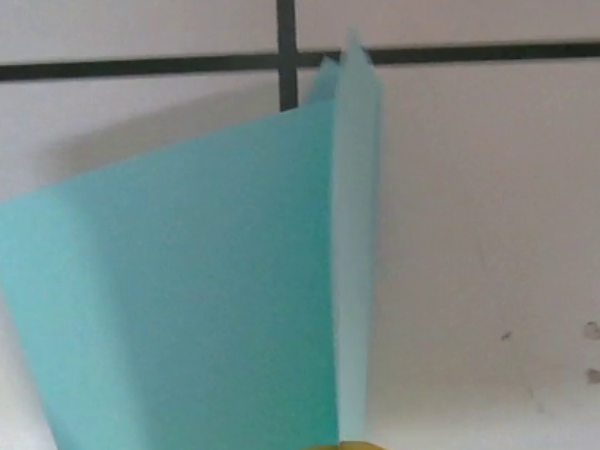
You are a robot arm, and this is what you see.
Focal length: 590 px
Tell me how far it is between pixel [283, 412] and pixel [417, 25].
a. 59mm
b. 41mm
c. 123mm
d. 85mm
d
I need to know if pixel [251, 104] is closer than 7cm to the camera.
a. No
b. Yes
a
